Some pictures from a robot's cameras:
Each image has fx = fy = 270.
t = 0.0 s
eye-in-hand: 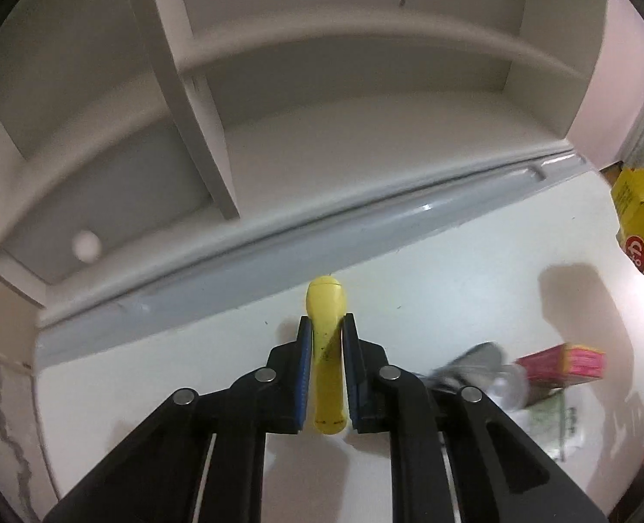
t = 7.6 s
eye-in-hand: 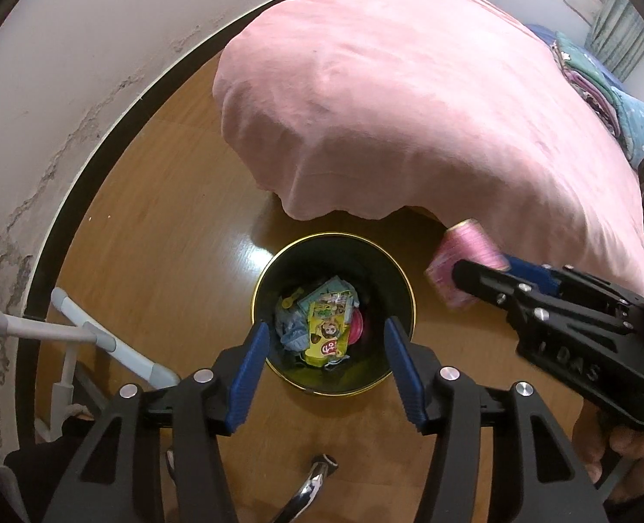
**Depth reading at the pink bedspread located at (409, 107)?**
26.3 cm

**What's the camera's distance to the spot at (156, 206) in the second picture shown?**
62.3 cm

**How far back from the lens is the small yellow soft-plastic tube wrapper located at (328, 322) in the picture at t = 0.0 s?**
11.7 cm

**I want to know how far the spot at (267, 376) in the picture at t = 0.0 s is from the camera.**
8.0 cm

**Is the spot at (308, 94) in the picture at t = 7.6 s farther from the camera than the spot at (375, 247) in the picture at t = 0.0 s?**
yes

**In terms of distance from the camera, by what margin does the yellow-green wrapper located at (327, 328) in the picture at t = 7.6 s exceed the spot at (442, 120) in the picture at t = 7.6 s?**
25.9 cm

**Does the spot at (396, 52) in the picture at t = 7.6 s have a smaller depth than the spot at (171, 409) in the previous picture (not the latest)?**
no

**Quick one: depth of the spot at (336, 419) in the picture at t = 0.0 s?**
11.4 cm

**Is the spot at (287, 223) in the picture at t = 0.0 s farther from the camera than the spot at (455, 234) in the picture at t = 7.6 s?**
yes

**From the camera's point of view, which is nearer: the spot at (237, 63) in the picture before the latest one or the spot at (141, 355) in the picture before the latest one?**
the spot at (141, 355) in the picture before the latest one

